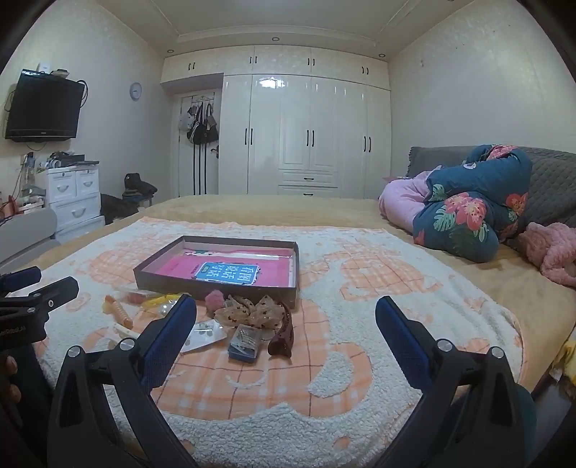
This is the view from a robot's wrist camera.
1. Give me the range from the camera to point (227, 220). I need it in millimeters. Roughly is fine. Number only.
877
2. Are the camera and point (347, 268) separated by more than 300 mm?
yes
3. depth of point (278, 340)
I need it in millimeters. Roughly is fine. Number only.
227
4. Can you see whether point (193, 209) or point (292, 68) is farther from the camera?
point (292, 68)
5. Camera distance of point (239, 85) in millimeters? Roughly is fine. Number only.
2399
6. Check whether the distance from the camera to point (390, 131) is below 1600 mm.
no
